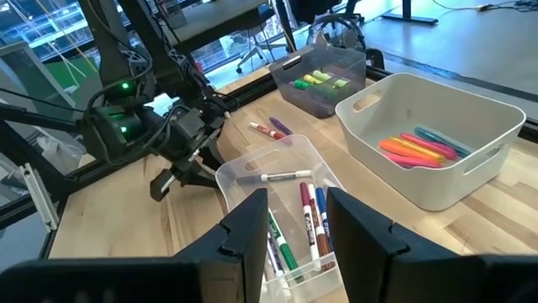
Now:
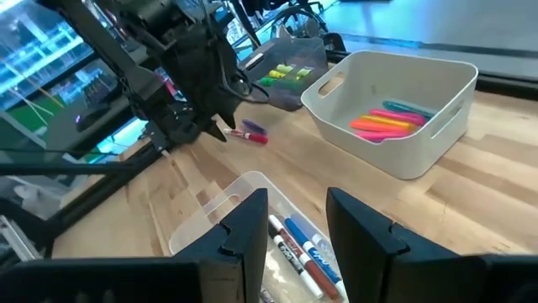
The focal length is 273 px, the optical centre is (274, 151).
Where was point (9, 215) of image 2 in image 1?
[33, 164]
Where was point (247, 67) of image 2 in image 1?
[283, 66]
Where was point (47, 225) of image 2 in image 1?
[65, 180]
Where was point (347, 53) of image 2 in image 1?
[387, 72]
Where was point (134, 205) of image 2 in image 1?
[149, 179]
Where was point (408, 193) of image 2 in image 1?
[427, 224]
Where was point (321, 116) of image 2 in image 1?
[352, 130]
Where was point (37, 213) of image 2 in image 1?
[56, 166]
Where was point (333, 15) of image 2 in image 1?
[372, 30]
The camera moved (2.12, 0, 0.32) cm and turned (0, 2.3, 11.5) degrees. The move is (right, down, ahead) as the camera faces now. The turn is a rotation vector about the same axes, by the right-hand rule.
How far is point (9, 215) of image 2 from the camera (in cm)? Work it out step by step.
Match in image 1: (33, 164)
Lens distortion: small
With the camera's turn undone = (33, 164) rotated by (0, -2.3, -11.5) degrees = (21, 215)
Parallax in x = 21 - 9 = 12 px
Pixels from centre = 21 - 274 = -253 px
Depth = (focal length · move right - pixels from centre · move ahead) / parallax = (273 · 2.12 - (-253) · 0.32) / 12 = (578.76 - (-80.96)) / 12 = 659.72 / 12 = 55.0 cm
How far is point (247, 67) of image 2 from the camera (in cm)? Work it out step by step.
Match in image 1: (283, 66)
Lens distortion: small
With the camera's turn undone = (283, 66) rotated by (0, -2.3, -11.5) degrees = (255, 67)
Parallax in x = 255 - 247 = 8 px, too small to triangulate
Estimated depth ≈ 65.7 cm
